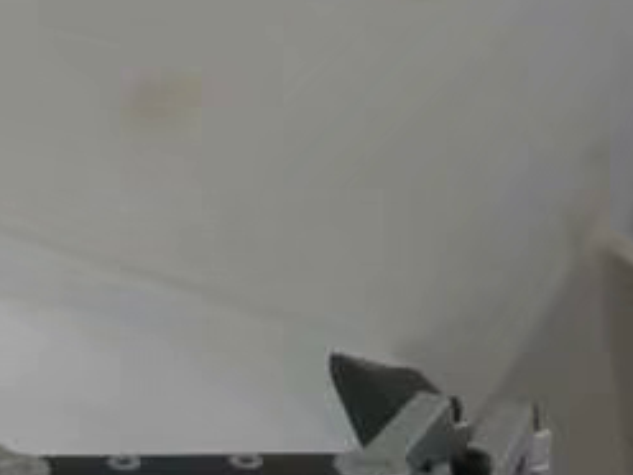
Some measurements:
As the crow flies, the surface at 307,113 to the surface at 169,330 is 220 mm.
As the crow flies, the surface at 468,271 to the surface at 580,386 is 156 mm.
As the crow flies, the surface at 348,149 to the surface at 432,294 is 151 mm.
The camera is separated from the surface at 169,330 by 597 mm.
